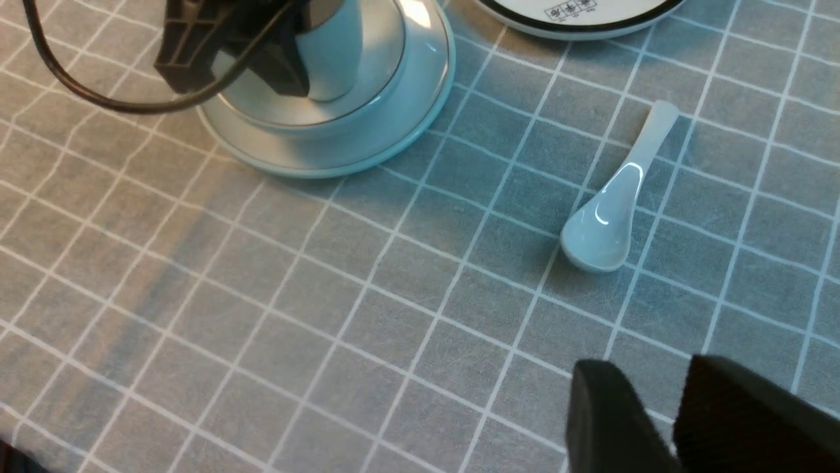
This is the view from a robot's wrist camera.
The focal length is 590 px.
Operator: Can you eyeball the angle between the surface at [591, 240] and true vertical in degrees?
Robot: 77°
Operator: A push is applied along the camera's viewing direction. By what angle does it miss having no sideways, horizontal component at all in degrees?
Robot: 24°
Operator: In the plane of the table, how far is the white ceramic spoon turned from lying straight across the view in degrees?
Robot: 53°
